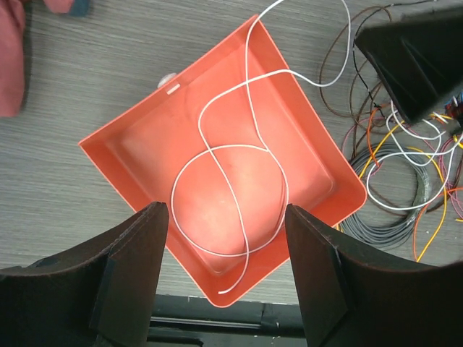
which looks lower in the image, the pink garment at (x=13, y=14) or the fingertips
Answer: the fingertips
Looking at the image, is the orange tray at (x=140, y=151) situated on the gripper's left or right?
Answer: left
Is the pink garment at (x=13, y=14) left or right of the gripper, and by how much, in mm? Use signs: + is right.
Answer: -183
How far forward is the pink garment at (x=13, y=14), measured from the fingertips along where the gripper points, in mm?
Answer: 182
